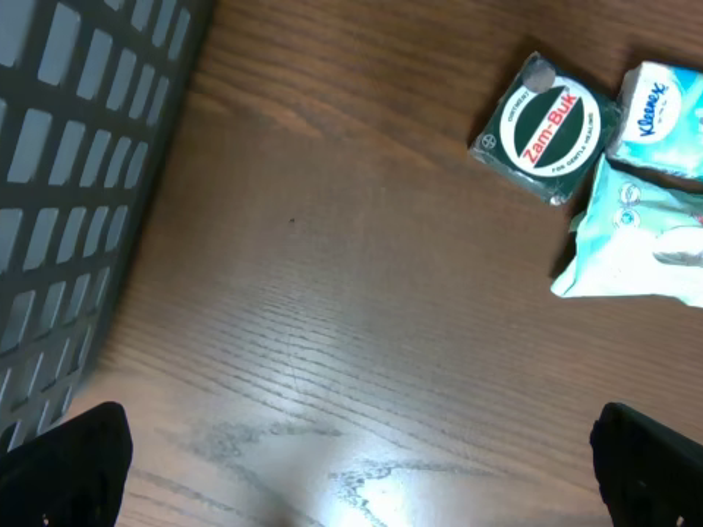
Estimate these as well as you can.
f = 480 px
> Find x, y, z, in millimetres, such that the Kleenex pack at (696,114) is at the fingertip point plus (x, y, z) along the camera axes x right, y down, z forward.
(186, -116, 162)
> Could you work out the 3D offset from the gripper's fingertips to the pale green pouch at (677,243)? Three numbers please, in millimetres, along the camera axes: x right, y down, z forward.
(176, -45, 163)
